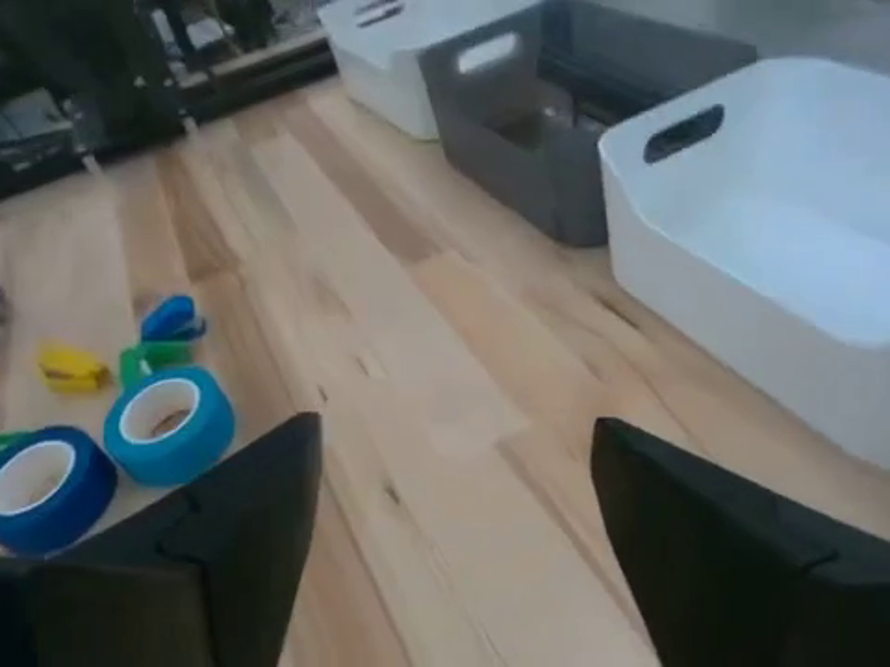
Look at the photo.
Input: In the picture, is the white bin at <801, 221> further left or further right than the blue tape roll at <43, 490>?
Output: right
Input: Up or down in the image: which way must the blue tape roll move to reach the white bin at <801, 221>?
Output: up
